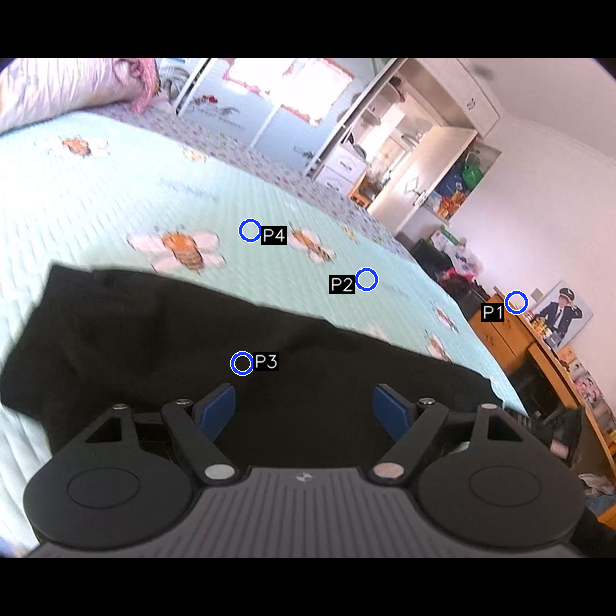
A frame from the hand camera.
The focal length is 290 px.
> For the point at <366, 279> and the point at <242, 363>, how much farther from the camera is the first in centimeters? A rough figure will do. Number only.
44
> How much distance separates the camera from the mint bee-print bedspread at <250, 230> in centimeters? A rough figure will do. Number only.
49
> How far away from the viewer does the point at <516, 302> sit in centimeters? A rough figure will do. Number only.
172
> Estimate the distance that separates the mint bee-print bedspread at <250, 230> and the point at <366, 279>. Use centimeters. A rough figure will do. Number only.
31
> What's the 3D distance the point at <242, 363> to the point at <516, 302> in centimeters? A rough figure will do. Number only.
223
